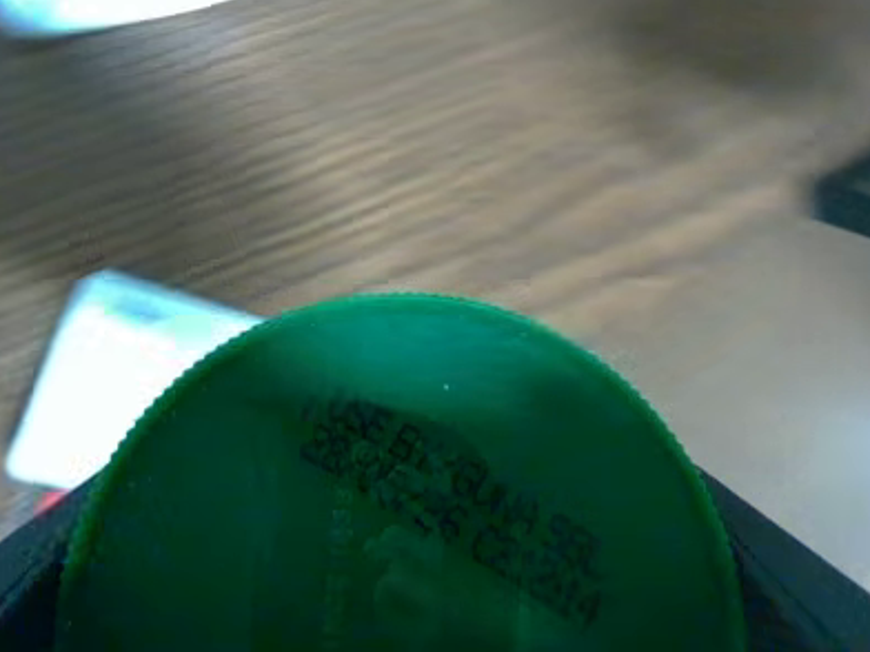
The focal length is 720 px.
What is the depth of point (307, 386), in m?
0.075
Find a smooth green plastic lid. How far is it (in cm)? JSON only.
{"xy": [400, 482], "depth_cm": 7.4}
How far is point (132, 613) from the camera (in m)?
0.068
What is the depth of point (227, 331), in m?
0.243
